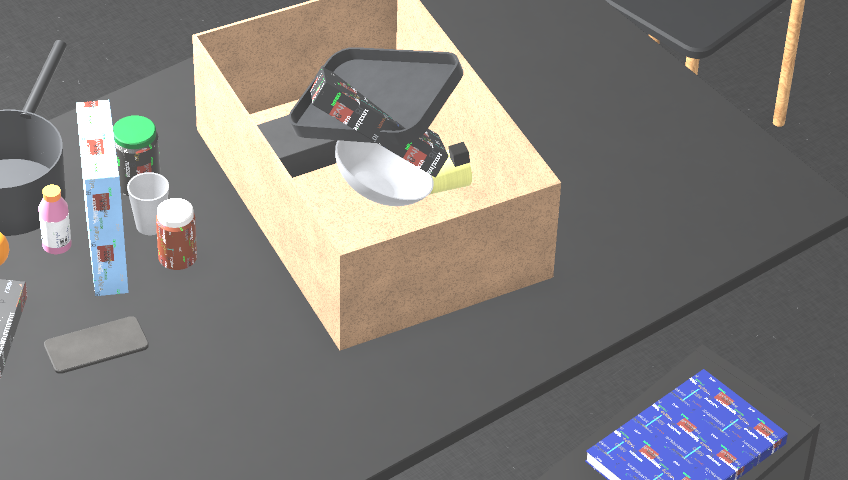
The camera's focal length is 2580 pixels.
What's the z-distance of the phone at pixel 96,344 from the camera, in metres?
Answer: Its depth is about 4.23 m.
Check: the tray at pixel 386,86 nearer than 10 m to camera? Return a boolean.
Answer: true
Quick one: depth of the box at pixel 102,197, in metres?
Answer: I'd say 4.17 m.
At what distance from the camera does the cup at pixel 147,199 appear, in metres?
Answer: 4.44 m or so.
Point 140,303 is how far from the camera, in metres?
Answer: 4.31 m.
